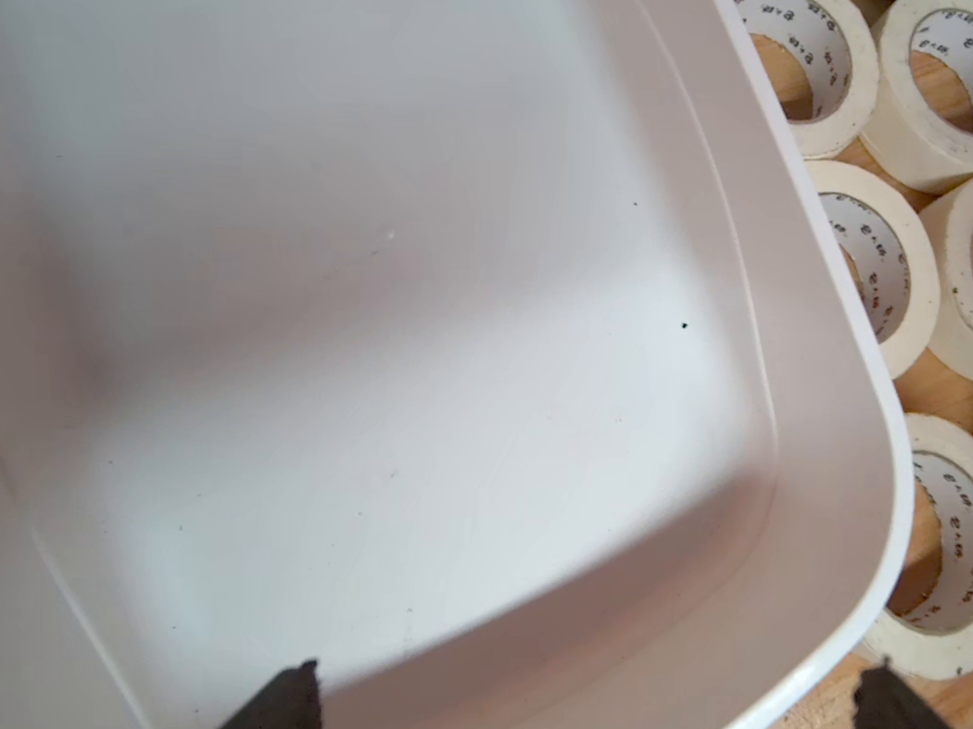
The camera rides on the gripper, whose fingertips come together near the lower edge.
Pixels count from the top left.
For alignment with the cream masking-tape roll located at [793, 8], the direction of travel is right.
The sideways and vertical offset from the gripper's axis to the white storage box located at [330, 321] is 11 cm left and 3 cm down.
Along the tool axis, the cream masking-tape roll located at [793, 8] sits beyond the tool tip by 34 cm.
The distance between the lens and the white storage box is 29 cm.
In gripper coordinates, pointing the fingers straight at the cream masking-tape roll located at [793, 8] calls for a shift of 13 cm right and 9 cm up.
